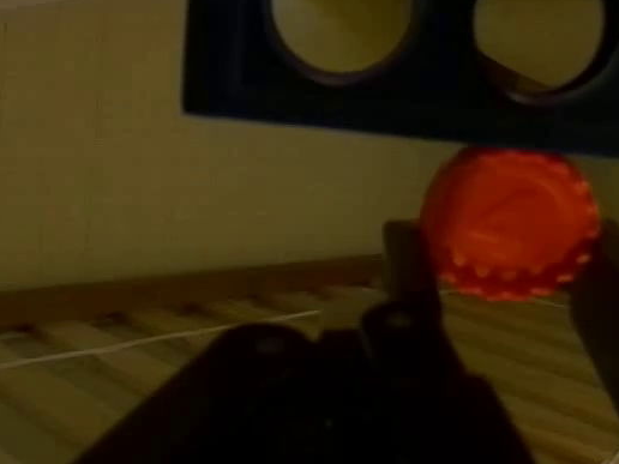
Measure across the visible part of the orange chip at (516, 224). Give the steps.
Physical span ≈ 3.3 cm
Edges: (419, 224), (600, 224)
Apparent span = 600 − 419 = 181 px
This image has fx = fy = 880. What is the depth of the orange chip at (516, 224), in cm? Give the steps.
Depth = focal length × physical span ÷ apparent span = 880 × 3.3 ÷ 181 = 16.0 cm
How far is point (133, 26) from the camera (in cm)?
148.0
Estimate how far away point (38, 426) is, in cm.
98.8
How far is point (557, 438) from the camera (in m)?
1.097
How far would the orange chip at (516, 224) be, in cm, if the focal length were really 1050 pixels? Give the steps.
Depth = focal length × physical span ÷ apparent span = 1050 × 3.3 ÷ 181 = 19.1 cm
